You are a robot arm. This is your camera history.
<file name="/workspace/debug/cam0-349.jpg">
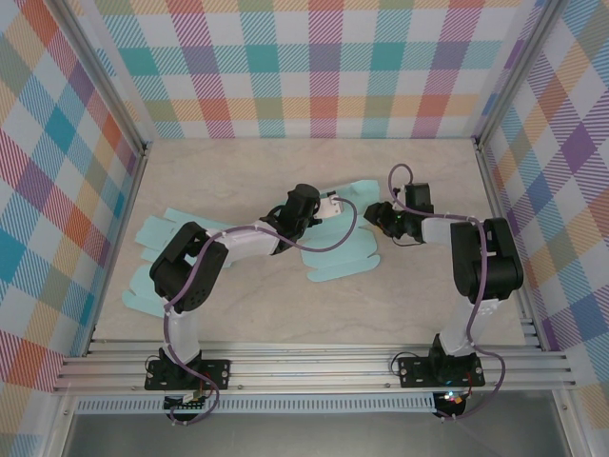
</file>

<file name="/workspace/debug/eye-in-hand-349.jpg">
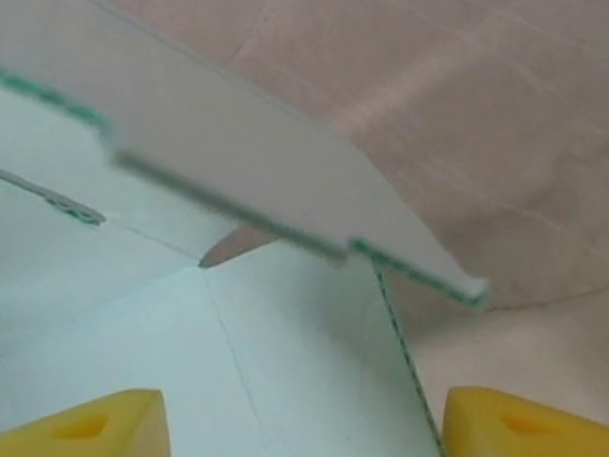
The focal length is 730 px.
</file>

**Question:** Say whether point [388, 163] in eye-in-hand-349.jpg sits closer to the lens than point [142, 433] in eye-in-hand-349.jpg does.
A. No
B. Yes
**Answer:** A

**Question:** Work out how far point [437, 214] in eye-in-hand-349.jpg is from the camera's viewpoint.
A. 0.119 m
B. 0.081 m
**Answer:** A

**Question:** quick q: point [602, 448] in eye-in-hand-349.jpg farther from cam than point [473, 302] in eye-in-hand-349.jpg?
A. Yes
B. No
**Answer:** B

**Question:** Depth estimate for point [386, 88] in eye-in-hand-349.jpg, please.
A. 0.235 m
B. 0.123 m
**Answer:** B

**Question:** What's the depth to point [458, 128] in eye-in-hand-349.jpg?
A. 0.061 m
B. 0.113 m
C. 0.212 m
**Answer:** B

